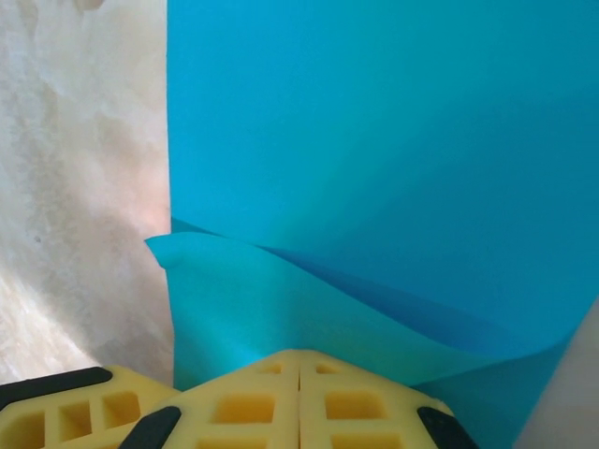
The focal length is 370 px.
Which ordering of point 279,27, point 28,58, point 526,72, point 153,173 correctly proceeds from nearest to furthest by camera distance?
point 526,72 → point 279,27 → point 153,173 → point 28,58

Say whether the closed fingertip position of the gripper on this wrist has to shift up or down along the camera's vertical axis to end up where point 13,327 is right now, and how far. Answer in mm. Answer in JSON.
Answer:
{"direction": "down", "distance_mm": 26}

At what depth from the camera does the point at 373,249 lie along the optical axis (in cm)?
7.3

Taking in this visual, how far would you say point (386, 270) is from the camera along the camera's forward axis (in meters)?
0.073

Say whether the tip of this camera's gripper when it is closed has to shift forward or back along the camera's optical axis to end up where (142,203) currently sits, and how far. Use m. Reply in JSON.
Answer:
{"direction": "forward", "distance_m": 0.021}

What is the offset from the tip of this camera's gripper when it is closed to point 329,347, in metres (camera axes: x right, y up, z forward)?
(0.007, 0.007, -0.005)

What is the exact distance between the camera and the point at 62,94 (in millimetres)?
124

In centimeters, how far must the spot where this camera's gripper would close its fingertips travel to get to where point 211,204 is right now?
4.8

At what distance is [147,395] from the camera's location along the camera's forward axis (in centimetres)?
11.4

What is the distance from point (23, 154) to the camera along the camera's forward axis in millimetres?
153

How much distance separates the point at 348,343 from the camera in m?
0.084

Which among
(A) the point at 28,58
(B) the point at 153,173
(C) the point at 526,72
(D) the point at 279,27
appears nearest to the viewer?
(C) the point at 526,72

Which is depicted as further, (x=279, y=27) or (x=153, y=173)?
(x=153, y=173)

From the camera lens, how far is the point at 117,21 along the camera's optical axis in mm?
99

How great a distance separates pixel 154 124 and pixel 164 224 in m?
0.029

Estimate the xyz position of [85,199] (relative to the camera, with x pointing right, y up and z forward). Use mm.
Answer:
(-79, 11, 134)

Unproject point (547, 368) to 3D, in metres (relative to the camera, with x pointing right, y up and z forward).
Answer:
(0.042, -0.024, 0.062)

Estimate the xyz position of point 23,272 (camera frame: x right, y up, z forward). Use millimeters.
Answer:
(-144, -23, 190)

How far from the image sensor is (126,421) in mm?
114

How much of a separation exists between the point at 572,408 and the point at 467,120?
0.052 m

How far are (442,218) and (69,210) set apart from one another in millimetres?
139

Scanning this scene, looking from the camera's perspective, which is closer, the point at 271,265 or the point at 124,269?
the point at 271,265

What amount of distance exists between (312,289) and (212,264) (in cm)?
3.3

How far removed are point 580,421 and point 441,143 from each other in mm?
53

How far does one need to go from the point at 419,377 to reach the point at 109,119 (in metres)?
0.112

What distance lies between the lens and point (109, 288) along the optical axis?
0.142 metres
